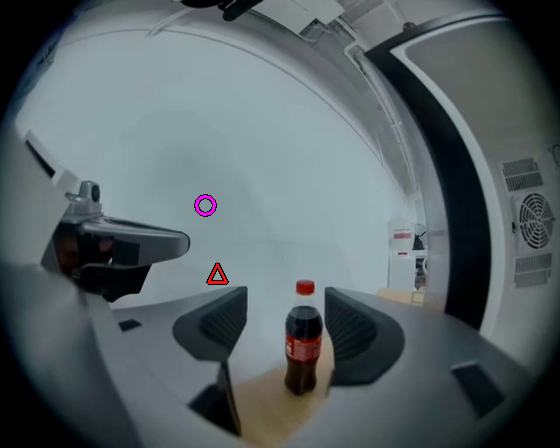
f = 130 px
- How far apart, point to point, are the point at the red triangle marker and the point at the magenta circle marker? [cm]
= 18.6
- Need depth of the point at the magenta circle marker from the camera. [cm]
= 32.2
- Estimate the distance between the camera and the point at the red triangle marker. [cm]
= 32.0
